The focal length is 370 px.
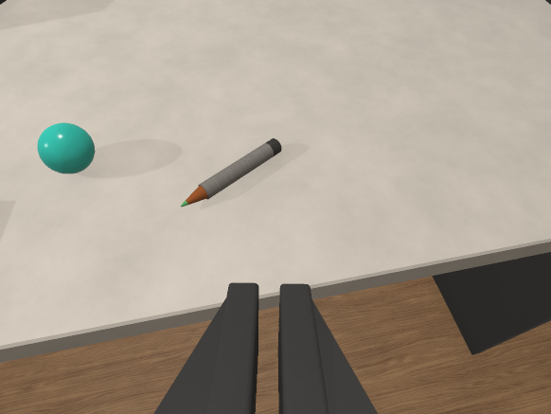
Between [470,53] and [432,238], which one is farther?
[470,53]

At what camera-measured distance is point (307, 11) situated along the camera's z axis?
49.4cm

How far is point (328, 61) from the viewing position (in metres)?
0.43

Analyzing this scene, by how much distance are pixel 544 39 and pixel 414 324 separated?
63.2 centimetres

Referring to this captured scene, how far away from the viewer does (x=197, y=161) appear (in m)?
0.34

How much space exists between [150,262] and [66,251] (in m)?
0.07

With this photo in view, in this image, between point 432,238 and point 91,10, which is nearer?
point 432,238

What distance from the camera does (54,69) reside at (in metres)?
0.40

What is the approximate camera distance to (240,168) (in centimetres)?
31.6

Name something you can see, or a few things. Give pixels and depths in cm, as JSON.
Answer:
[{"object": "ball", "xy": [65, 148], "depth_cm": 28.8}, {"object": "marker", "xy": [234, 171], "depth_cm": 31.2}]

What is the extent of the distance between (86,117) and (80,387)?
651 millimetres

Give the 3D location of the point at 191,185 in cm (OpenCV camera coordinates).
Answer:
(-7.4, -1.9, 31.9)

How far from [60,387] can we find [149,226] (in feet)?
2.23

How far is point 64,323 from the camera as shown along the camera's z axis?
0.25 meters

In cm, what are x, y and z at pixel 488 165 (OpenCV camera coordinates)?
(20.1, -4.0, 35.2)

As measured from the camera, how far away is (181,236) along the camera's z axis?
29.0 centimetres

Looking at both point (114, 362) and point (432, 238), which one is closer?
point (432, 238)

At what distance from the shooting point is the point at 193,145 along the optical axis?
34.6 cm
